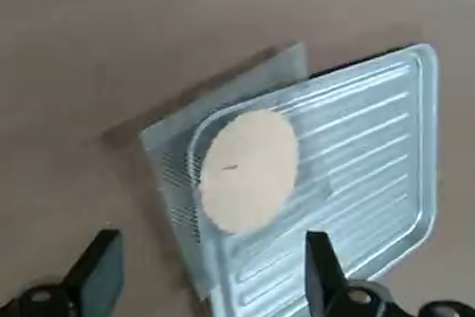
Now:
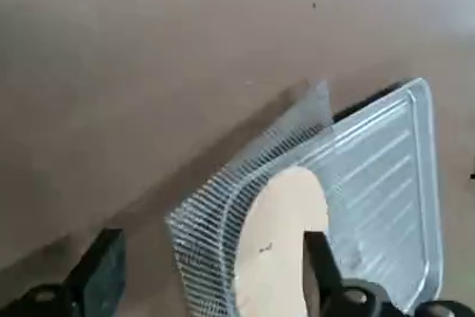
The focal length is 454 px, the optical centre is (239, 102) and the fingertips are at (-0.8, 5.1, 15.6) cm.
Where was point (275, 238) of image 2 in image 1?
[240, 162]
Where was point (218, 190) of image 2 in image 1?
[188, 120]
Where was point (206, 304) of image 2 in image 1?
[178, 199]
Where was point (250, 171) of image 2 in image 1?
[219, 109]
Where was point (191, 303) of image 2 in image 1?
[161, 194]
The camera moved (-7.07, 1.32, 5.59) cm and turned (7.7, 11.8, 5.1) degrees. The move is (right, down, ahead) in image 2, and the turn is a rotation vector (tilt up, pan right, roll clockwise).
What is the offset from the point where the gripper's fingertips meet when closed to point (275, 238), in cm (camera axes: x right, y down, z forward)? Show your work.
Match in image 1: (240, 162)
Lens distortion: small
Corrected for the turn = (240, 162) rotated by (-7.7, -11.8, -5.1) degrees = (152, 232)
Disparity in x = 152 - 275 = -123 px
Pixels from centre = 152 - 239 = -87 px
Depth = (focal length × move right - pixels from centre × move ahead) / disparity = (454 × (-7.07) - (-87) × 5.59) / (-123) = (-3209.78 - (-486.33)) / (-123) = -2723.45 / (-123) = 22.1 cm
Right of the camera = (x - centre x) × depth / focal length = (275 - 239) × 22.1 / 454 = 1.8 cm
Down from the camera = (y - centre y) × depth / focal length = (238 - 102) × 22.1 / 454 = 6.6 cm
Offset = (right, down, depth) - fingertips = (1.8, 6.6, 22.1) - (-0.8, 5.1, 15.6) = (2.6, 1.5, 6.5) cm
Between the fingers? no
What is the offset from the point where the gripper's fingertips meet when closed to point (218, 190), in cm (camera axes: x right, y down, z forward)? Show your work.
Match in image 1: (188, 120)
Lens distortion: small
Corrected for the turn = (188, 120) rotated by (-7.7, -11.8, -5.1) degrees = (93, 193)
Disparity in x = 93 - 218 = -125 px
Pixels from centre = 93 - 239 = -146 px
Depth = (focal length × move right - pixels from centre × move ahead) / disparity = (454 × (-7.07) - (-146) × 5.59) / (-125) = (-3209.78 - (-816.14)) / (-125) = -2393.64 / (-125) = 19.1 cm
Right of the camera = (x - centre x) × depth / focal length = (218 - 239) × 19.1 / 454 = -0.9 cm
Down from the camera = (y - centre y) × depth / focal length = (190 - 102) × 19.1 / 454 = 3.7 cm
Offset = (right, down, depth) - fingertips = (-0.9, 3.7, 19.1) - (-0.8, 5.1, 15.6) = (-0.1, -1.4, 3.5) cm
Between the fingers? no
